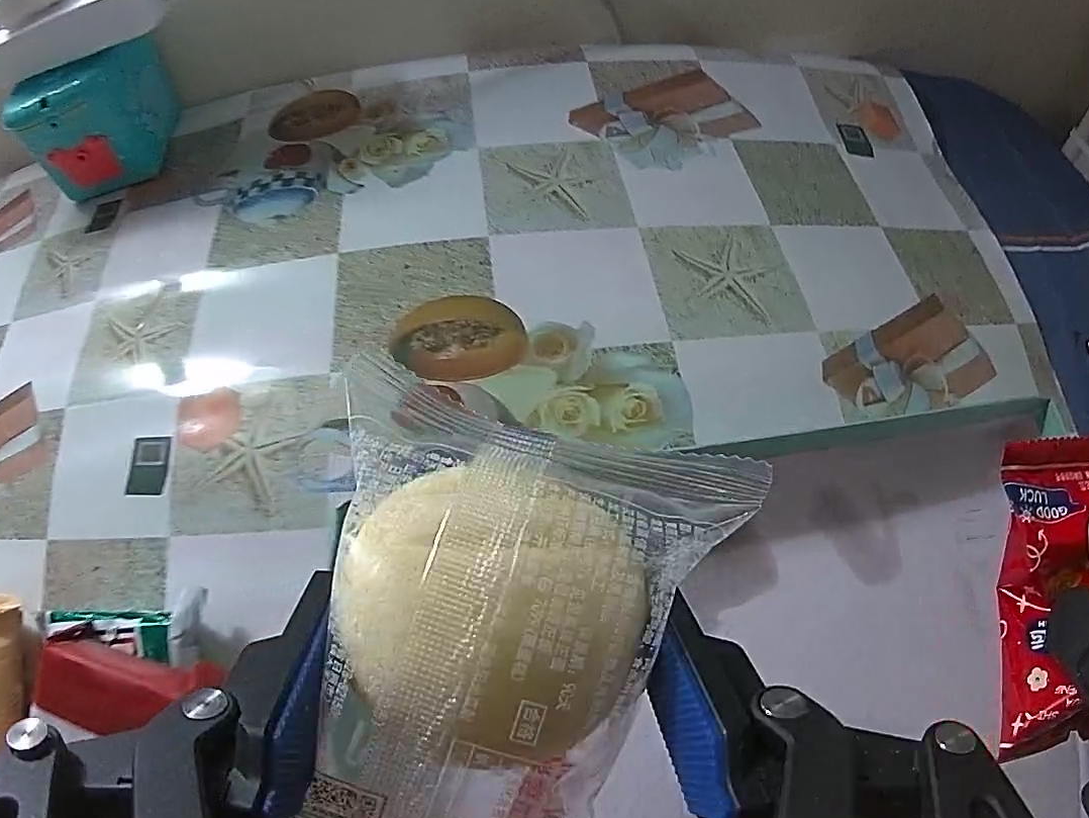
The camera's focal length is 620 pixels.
* **width of the yellow bun near 475,581 in scene:** 5 cm
* **the yellow bun near 475,581 distance from lens:** 9 cm
* **the teal box near 98,116 to the yellow bun near 475,581 straight line:** 31 cm
